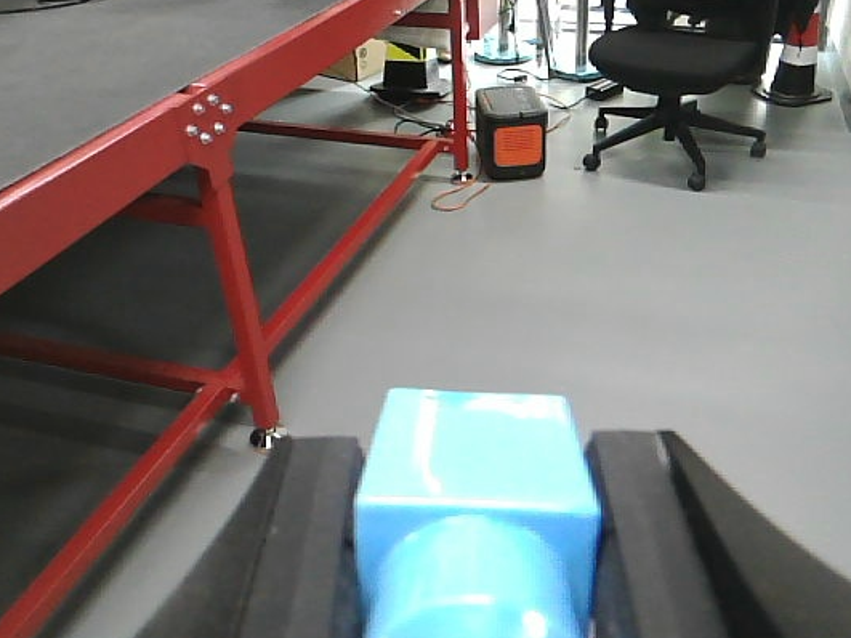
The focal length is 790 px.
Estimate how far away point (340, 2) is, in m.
1.79
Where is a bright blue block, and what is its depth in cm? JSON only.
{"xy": [476, 510], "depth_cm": 9.1}
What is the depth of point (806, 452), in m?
1.62
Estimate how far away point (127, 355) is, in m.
1.99
